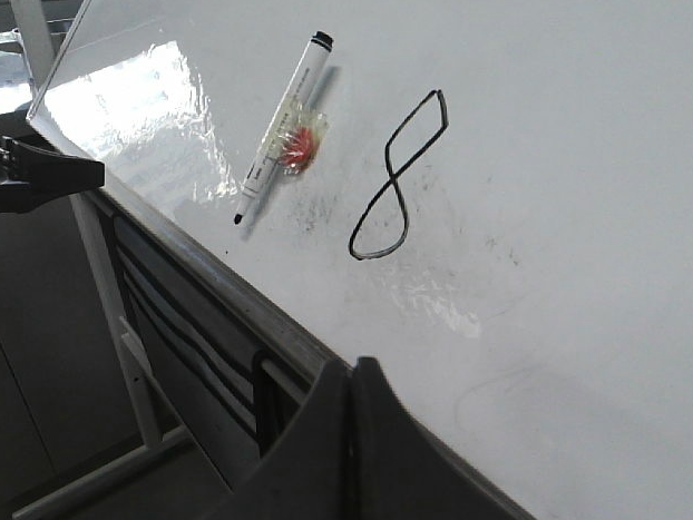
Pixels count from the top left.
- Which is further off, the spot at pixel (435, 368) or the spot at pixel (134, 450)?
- My answer is the spot at pixel (134, 450).
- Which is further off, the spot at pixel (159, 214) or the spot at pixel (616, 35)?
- My answer is the spot at pixel (159, 214).
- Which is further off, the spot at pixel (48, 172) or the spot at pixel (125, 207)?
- My answer is the spot at pixel (125, 207).
